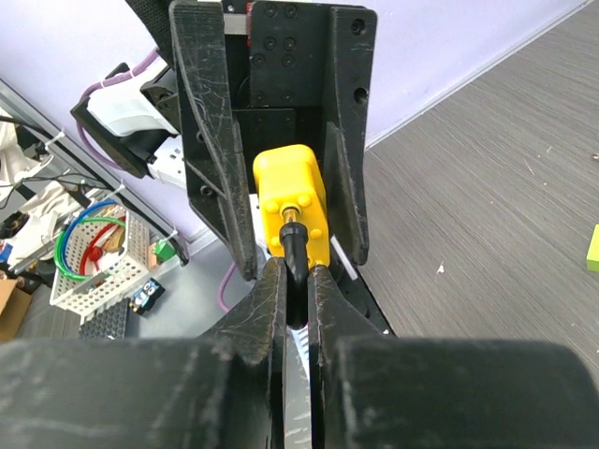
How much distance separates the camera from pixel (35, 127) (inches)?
approximately 25.5 inches
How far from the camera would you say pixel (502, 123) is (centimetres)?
approximately 65.8 centimetres
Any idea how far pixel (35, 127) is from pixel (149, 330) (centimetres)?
approximately 40.0 centimetres
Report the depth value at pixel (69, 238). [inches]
approximately 39.7 inches
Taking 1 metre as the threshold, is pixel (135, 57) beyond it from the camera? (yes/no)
no
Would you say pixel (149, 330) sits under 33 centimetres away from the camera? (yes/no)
no
